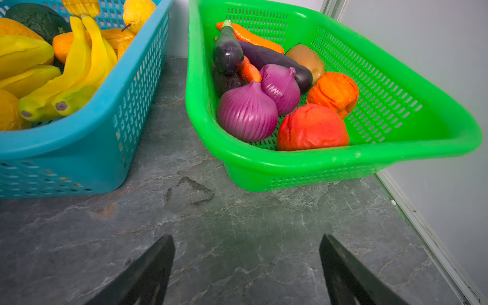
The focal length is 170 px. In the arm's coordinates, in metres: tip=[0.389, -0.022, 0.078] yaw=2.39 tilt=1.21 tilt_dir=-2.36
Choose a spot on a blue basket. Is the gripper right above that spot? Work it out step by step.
Blue basket: at (79, 137)
Where the gripper would land: (236, 268)
Error right in the image ~ -0.085 m
Error up in the image ~ 0.034 m
Image right, in the arm's axes = (cos(yaw), sin(yaw)) = (cos(2.39), sin(2.39)) = (-0.731, 0.683)
Image up, in the arm's axes = (-sin(yaw), cos(yaw)) = (-0.683, -0.731)
Move = error right * image right + error up * image up = -0.085 * (-0.731, 0.683) + 0.034 * (-0.683, -0.731) = (0.039, -0.083) m
Goal = tip + move = (0.389, -0.022) + (0.039, -0.083) = (0.428, -0.105) m
Length of the move = sqrt(0.039**2 + (-0.083)**2) = 0.092 m
Lined up (within 0.02 m)? 0.092 >= 0.02, so no
